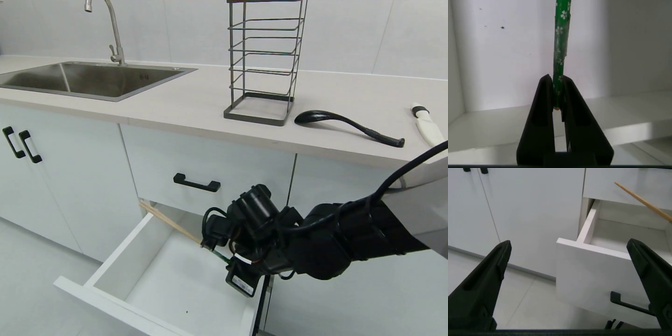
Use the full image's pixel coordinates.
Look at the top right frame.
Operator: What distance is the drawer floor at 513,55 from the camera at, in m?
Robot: 0.239 m.
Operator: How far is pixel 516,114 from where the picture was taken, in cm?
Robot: About 20.9 cm from the camera.
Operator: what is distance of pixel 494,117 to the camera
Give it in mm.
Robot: It's roughly 204 mm from the lens.
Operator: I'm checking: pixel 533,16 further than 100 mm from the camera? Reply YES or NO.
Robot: YES
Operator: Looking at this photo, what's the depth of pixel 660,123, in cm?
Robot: Close to 16.2 cm.
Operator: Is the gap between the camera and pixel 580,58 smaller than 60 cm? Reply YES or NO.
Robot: YES
